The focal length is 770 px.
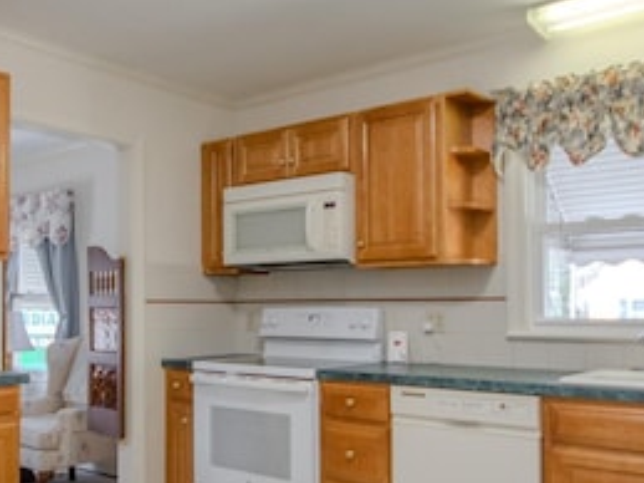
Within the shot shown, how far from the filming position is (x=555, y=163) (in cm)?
372

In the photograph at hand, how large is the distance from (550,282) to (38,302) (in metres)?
4.39

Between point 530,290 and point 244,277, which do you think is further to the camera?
point 244,277

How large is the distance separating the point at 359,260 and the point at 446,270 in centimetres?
43

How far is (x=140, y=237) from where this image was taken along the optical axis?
4111 mm

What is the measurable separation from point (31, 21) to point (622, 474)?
3.02 metres

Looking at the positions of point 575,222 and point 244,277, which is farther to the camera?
point 244,277

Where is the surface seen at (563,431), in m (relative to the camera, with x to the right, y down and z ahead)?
(0.87, 0.70, 2.94)

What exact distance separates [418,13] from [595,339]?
1.61 m

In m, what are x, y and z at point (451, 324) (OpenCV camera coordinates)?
(0.62, 0.42, 3.89)

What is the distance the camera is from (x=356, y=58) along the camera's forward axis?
4.09 metres

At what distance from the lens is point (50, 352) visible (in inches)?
209

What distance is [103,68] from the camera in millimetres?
3961

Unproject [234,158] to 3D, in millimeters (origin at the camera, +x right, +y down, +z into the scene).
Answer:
(-512, -470, 4362)

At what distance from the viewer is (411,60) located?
4098 millimetres

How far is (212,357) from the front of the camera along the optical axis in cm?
445

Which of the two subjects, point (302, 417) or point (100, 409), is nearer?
point (302, 417)

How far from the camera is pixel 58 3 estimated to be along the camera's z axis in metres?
3.19

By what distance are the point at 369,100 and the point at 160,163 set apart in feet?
3.96

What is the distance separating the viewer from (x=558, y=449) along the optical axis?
2.95 meters

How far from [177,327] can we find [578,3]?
2.57 metres
